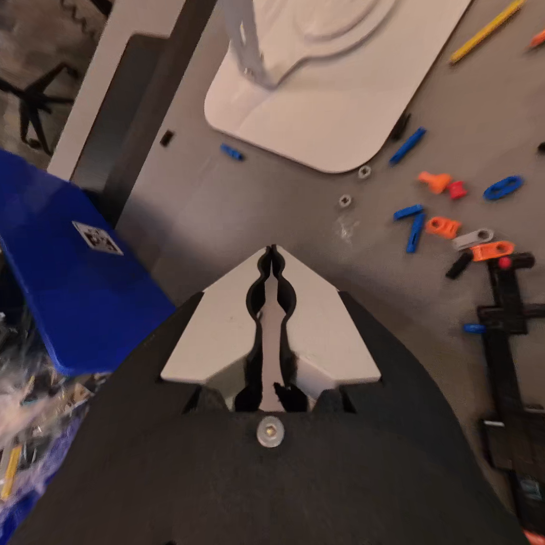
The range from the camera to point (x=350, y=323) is 0.080 m.
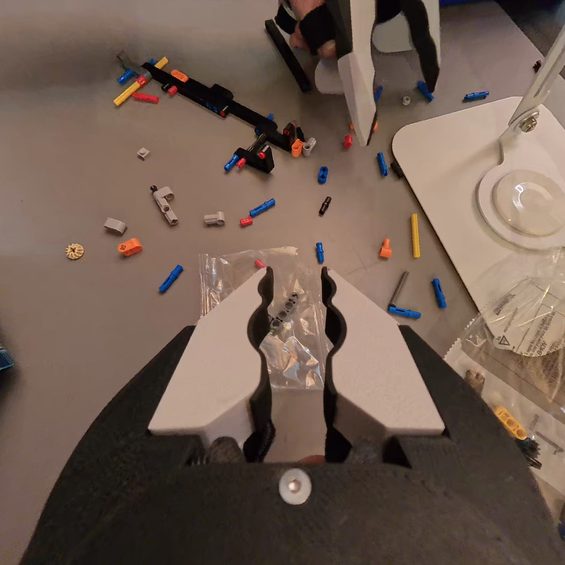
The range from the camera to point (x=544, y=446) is 0.167 m.
